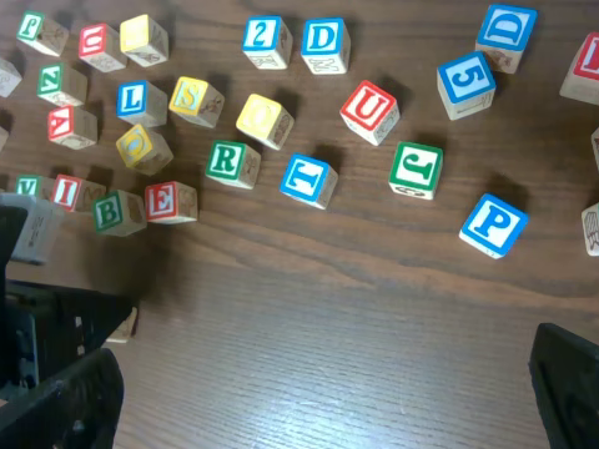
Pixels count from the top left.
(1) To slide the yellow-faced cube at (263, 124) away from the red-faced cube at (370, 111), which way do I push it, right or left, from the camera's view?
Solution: left
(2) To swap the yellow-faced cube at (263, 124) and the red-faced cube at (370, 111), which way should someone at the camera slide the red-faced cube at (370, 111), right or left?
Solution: left
